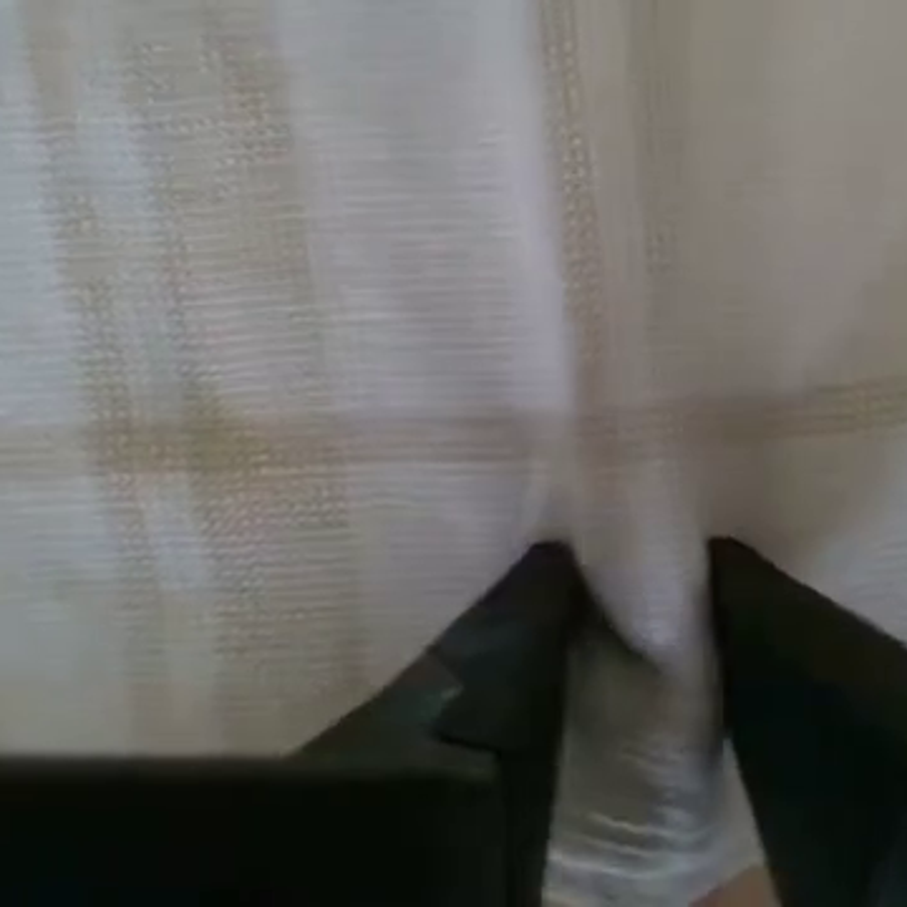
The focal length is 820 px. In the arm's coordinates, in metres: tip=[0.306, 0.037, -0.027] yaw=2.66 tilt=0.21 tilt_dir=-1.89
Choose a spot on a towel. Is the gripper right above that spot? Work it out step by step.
Towel: at (636, 628)
Going straight down, the gripper lands at: (634, 592)
Gap right in the image ≈ 0.000 m
Gap up in the image ≈ -0.001 m
Image right, in the arm's axes = (cos(yaw), sin(yaw)) = (cos(2.66), sin(2.66)) = (-0.886, 0.463)
Image up, in the arm's axes = (-sin(yaw), cos(yaw)) = (-0.463, -0.886)
Move = gap right * image right + gap up * image up = 0.000 * (-0.886, 0.463) + (-0.001) * (-0.463, -0.886) = (0.000, 0.001) m
New position = tip + move = (0.306, 0.037) + (0.000, 0.001) = (0.306, 0.038) m
Distance to move = sqrt(0.000^2 + 0.001^2) = 0.001 m
Lined up (within 0.02 m)? 0.001 < 0.02, so yes
